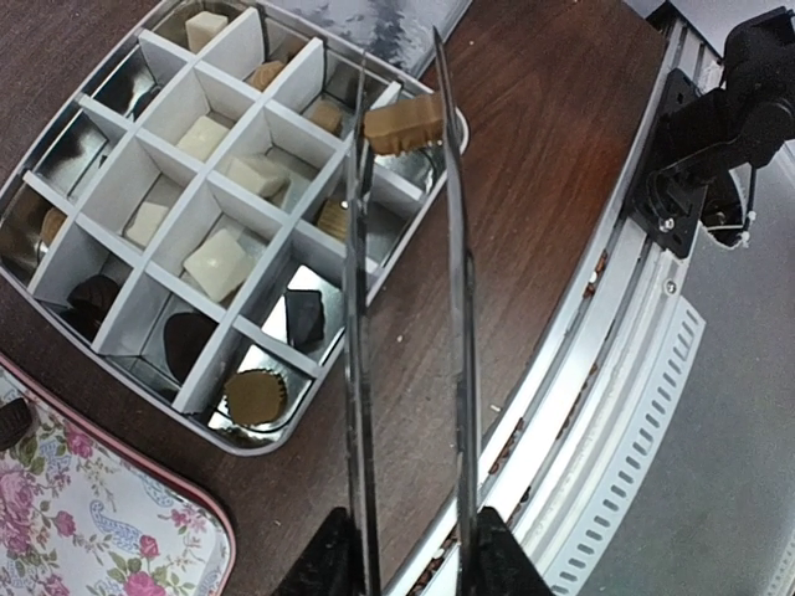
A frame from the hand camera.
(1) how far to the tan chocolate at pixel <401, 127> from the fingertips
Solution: 10.6 centimetres
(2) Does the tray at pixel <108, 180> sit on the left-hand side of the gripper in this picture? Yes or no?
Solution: yes
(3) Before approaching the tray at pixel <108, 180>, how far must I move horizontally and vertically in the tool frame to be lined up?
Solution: left 13.7 centimetres / up 7.8 centimetres
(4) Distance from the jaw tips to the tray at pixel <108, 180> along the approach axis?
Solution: 9.6 centimetres
